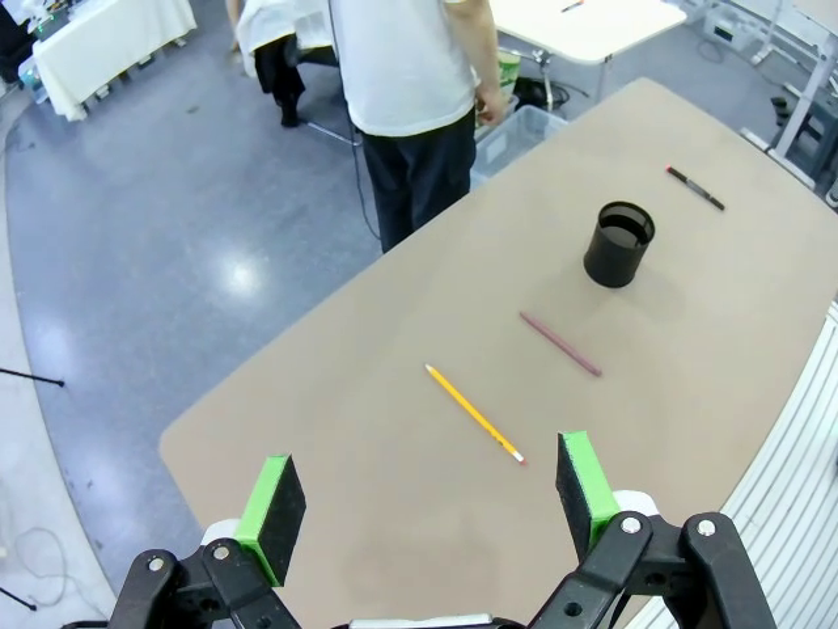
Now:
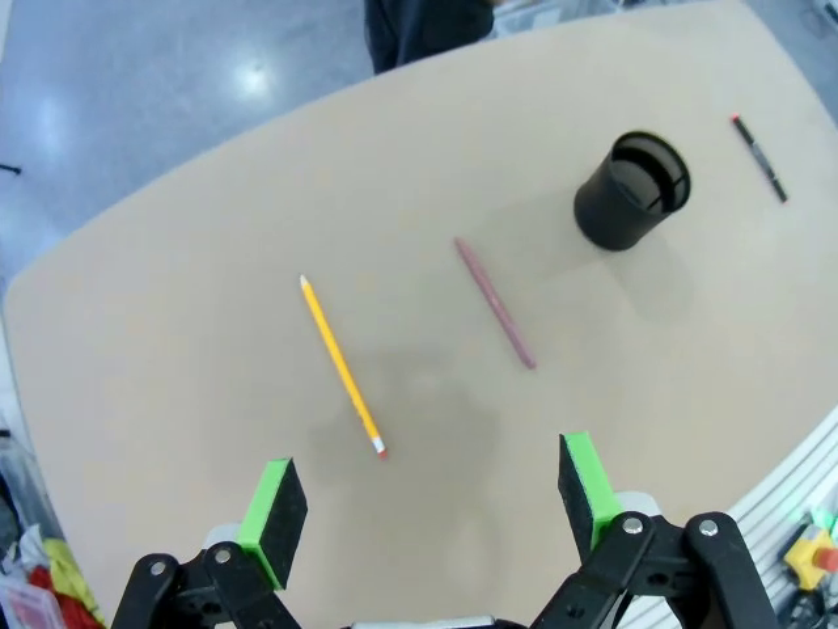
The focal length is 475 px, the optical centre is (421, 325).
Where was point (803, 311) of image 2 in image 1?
[766, 276]
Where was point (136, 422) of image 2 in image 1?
[323, 506]
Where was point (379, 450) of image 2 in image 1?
[520, 461]
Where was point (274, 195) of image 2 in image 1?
[385, 319]
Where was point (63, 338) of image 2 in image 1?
[234, 462]
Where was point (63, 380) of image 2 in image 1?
[242, 495]
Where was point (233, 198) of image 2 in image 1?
[355, 328]
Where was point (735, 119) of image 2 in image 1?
[669, 169]
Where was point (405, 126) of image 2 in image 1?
[458, 251]
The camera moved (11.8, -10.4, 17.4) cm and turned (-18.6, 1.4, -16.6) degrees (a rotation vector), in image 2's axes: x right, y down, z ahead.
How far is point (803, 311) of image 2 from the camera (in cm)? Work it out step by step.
In image 1: (766, 276)
Lens distortion: too large to triangulate
Depth by eye ≈ 45.4 cm
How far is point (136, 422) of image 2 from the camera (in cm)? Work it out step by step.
In image 1: (323, 506)
Lens distortion: too large to triangulate
Depth by eye ≈ 41.2 cm
